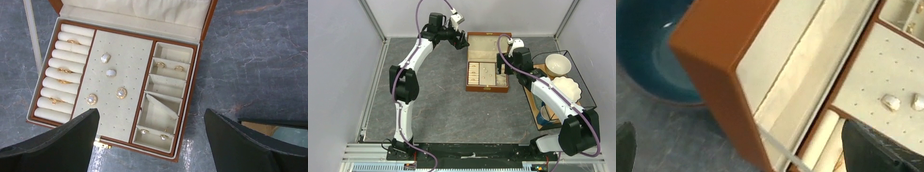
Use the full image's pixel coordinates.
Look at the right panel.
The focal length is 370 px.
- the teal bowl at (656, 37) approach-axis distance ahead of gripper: 6.9 in.
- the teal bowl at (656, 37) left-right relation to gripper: Left.
